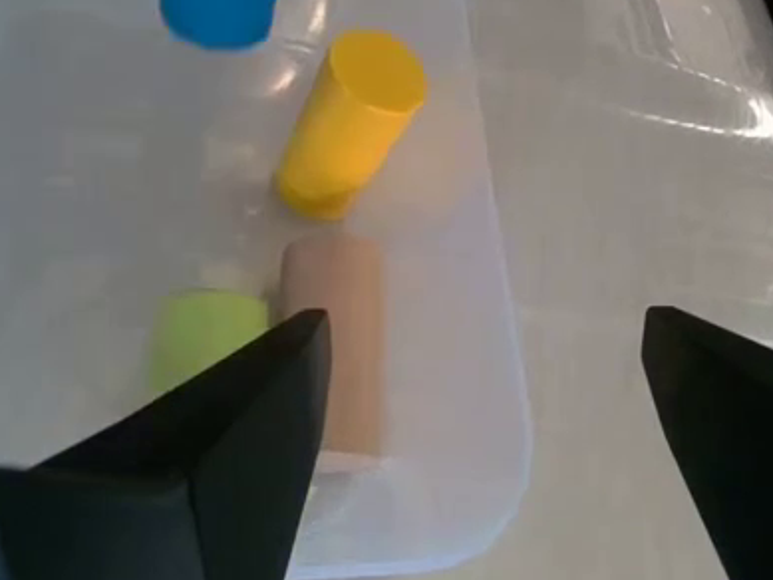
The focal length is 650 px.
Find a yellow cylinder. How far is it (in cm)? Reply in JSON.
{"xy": [346, 122], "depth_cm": 18.0}
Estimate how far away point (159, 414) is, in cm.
7.0
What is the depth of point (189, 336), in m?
0.157
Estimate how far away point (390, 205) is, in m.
0.240
